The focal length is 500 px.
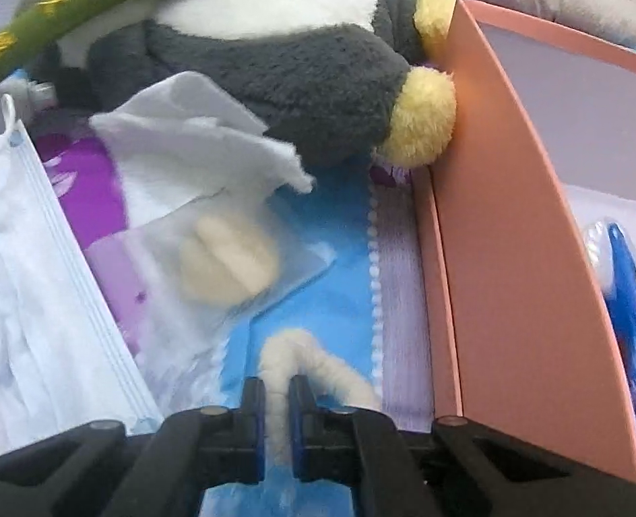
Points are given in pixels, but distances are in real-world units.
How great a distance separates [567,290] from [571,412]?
35mm

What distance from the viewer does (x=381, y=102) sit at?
229 mm

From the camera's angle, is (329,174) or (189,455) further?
(329,174)

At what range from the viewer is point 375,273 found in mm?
267

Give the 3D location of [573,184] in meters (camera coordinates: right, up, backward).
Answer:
(0.195, 0.056, -0.343)

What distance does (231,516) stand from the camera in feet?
0.529

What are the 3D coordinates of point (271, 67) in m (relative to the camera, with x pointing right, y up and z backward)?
(-0.021, 0.091, -0.227)

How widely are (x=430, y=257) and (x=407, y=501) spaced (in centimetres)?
19.8

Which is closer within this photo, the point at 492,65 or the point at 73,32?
the point at 492,65

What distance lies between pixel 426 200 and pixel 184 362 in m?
0.154

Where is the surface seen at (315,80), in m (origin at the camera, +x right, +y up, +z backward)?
(0.000, 0.083, -0.225)

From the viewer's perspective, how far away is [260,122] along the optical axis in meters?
0.231

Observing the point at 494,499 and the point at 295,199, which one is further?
the point at 295,199

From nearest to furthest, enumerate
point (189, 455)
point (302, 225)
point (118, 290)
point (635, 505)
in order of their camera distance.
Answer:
point (635, 505)
point (189, 455)
point (118, 290)
point (302, 225)

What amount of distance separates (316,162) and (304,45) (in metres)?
0.059

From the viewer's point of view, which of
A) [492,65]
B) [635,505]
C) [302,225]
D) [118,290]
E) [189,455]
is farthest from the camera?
[302,225]

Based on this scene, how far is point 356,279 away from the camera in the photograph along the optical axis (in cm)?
26.3

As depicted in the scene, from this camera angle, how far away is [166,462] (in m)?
0.073

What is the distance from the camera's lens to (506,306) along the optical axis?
0.169 m

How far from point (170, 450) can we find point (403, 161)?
7.82 inches

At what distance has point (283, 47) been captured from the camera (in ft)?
0.752

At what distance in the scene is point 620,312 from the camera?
0.696 feet

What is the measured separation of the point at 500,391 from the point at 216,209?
0.172 meters
